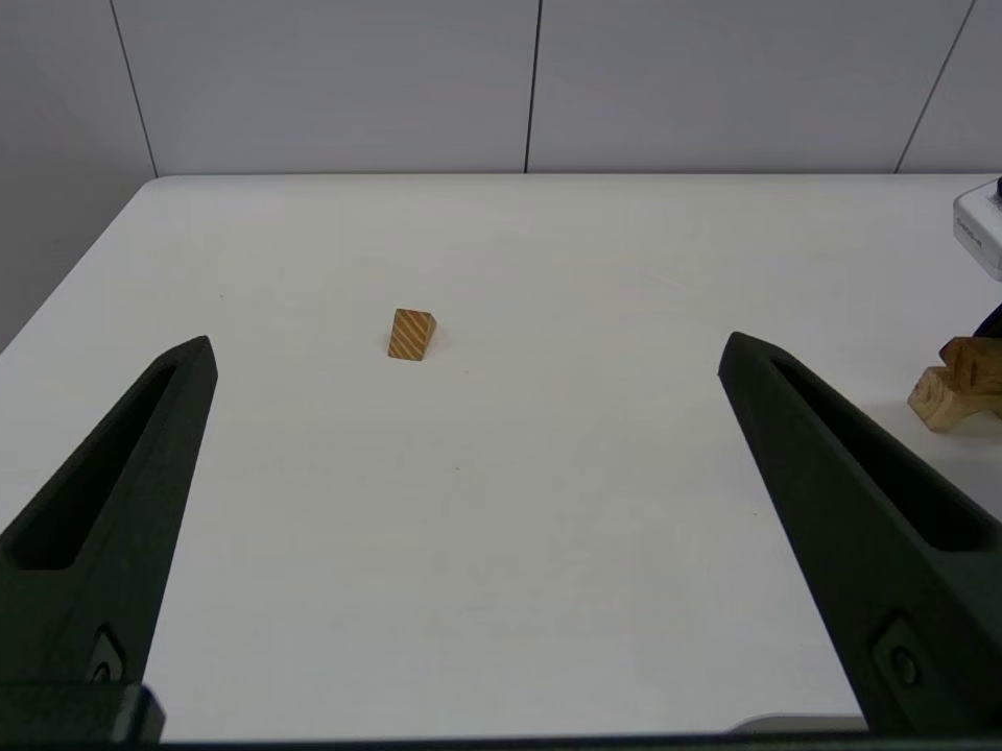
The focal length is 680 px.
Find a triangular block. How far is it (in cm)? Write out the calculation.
Pixel: (410, 333)
Edges: (408, 360), (417, 309)
Span in pixels = √((417 − 408)² + (360 − 309)²) = 52 px
Real span ≈ 3.5 cm
Distance from the camera = focal length × real span ÷ span in pixels = 680 × 3.5 ÷ 52 = 45.8 cm
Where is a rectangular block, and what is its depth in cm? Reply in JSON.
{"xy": [991, 359], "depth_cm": 38.2}
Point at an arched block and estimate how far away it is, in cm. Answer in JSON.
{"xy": [939, 401], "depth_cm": 39.5}
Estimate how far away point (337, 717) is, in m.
0.277
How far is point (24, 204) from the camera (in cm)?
74.5
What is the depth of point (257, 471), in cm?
38.5
